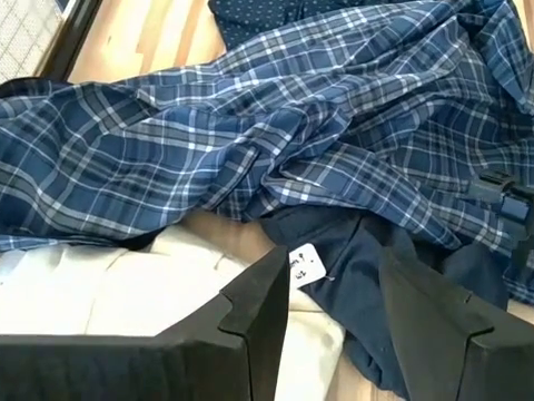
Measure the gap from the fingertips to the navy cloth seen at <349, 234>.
247 mm.

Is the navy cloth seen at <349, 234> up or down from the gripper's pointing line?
Down.

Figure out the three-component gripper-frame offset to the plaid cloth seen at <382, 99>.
Right: 71 mm; up: 28 mm; forward: 313 mm.

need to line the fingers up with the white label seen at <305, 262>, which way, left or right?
Left.

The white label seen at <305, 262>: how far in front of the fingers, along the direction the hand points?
217 mm.

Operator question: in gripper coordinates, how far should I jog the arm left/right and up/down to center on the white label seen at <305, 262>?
Left: 12 mm; down: 119 mm.

